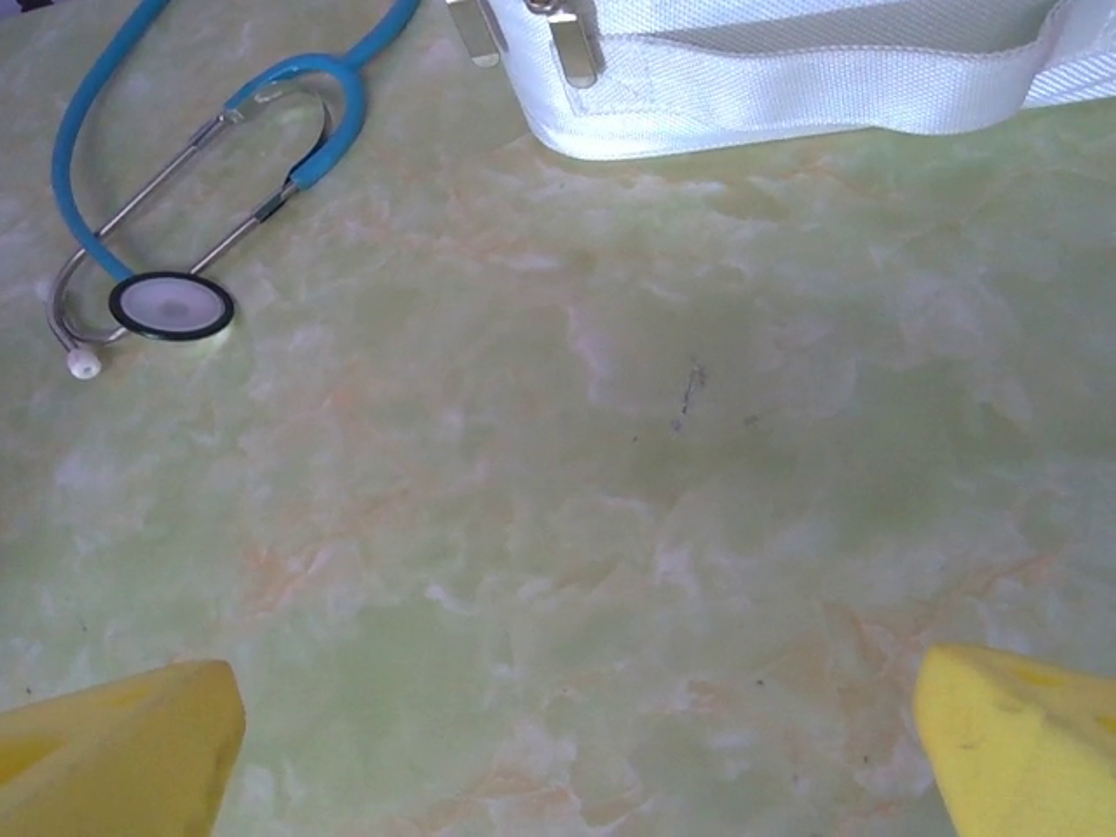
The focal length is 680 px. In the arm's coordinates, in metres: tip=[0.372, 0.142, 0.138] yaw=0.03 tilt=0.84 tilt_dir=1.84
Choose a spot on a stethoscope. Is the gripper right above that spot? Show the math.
Stethoscope: pixel (180, 306)
Going straight down, the gripper lands at: (681, 685)
Gap right in the picture ≈ -0.196 m
Gap up in the picture ≈ 0.152 m
Picture right, in the arm's axes = (cos(yaw), sin(yaw)) = (cos(0.03), sin(0.03)) = (1.000, 0.030)
Picture up, in the arm's axes = (-sin(yaw), cos(yaw)) = (-0.030, 1.000)
Move = gap right * picture right + gap up * picture up = -0.196 * (1.000, 0.030) + 0.152 * (-0.030, 1.000) = (-0.201, 0.146) m
Target = tip + move = (0.372, 0.142) + (-0.201, 0.146) = (0.171, 0.288) m
Distance to move = sqrt((-0.201)^2 + 0.146^2) = 0.248 m
Lined up (within 0.02 m)? 0.248 >= 0.02, so no
